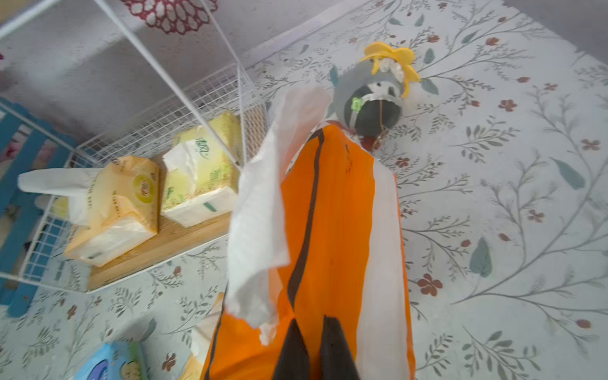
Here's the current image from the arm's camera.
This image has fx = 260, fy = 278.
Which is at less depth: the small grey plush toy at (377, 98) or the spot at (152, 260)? the small grey plush toy at (377, 98)
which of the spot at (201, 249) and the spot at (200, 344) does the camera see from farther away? the spot at (201, 249)
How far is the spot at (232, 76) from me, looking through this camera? 57.2 cm
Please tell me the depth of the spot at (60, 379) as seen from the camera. 33.5 cm
